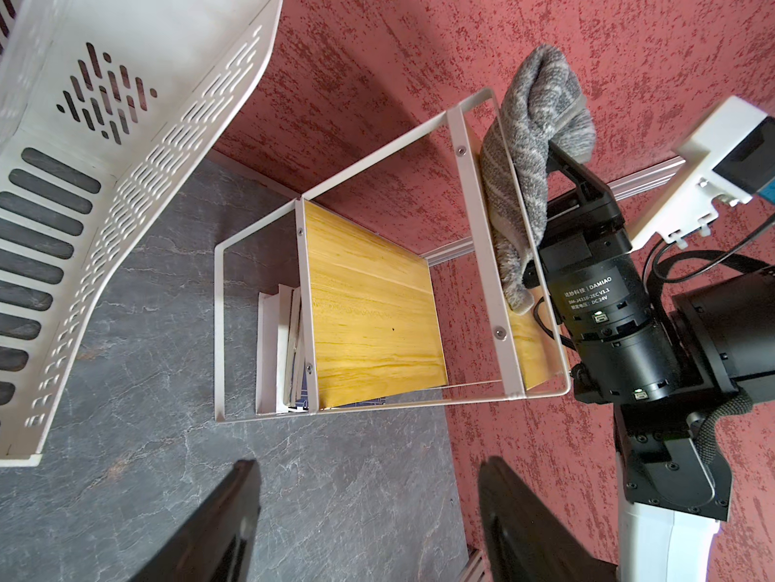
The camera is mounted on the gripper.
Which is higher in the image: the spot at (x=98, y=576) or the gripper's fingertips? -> the gripper's fingertips
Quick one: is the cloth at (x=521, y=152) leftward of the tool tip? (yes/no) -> no
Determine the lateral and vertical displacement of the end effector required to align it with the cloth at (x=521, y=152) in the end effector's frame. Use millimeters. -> 102 millimeters right, then 66 millimeters up
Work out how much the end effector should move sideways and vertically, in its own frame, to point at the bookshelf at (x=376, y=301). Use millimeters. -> 9 millimeters right, then 109 millimeters down
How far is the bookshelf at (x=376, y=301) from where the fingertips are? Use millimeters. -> 313 millimeters
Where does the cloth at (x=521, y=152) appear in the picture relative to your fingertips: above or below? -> above
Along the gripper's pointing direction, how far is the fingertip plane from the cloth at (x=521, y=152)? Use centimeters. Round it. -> 17 centimeters
